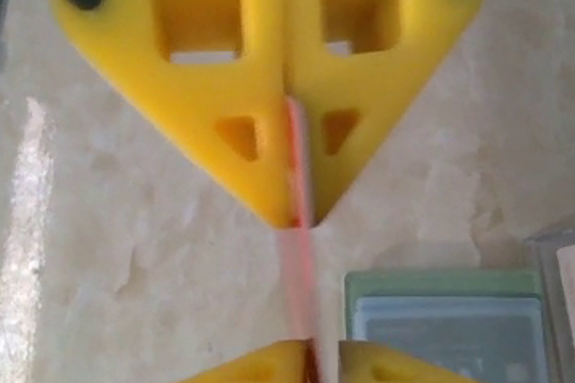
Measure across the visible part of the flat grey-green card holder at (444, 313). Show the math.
True span ≈ 10.2 cm
Opposite edges: (347, 333), (547, 338)
Span in pixels = √((547 − 347)² + (338 − 333)²) = 200 px
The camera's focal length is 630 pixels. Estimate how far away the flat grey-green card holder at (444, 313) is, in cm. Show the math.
Distance = focal length × true span ÷ span in pixels = 630 × 10.2 ÷ 200 = 32.1 cm
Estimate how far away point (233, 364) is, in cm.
8.1
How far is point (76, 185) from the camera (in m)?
0.330
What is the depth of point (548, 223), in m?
0.352
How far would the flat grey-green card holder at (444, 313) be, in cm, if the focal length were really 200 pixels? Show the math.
Distance = focal length × true span ÷ span in pixels = 200 × 10.2 ÷ 200 = 10.2 cm
